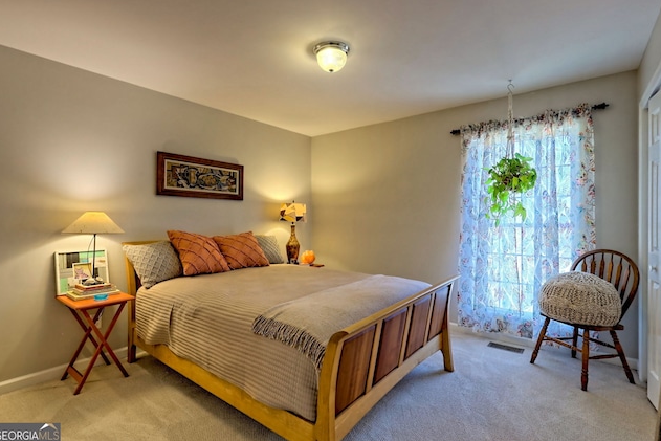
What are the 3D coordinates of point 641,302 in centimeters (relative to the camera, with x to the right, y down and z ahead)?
(238, 63, 250)

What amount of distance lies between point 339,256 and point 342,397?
3.12 m

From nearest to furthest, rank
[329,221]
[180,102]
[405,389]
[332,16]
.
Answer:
[332,16]
[405,389]
[180,102]
[329,221]

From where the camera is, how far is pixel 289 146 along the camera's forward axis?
15.3ft

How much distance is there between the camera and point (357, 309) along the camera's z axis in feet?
6.26

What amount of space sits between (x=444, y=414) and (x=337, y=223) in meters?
2.97

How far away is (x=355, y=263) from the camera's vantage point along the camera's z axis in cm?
454

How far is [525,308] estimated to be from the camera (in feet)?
10.4

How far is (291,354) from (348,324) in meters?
0.34

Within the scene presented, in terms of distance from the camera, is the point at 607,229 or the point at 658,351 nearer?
the point at 658,351

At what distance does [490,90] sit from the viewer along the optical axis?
3.21 metres

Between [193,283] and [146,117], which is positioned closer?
[193,283]

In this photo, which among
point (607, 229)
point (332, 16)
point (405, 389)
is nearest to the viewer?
point (332, 16)

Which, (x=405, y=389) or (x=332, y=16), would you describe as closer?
(x=332, y=16)

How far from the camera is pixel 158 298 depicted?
2.49m

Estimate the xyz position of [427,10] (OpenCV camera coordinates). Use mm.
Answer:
(585, -1258, 1958)

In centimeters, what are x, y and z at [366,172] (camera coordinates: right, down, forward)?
(48, -66, 443)

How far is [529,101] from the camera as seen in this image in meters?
3.22

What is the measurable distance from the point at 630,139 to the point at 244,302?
3.37 m

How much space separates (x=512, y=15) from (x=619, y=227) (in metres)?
2.06

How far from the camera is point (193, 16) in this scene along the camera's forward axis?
79.2 inches

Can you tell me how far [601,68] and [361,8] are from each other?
223cm

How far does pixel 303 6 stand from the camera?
75.9 inches
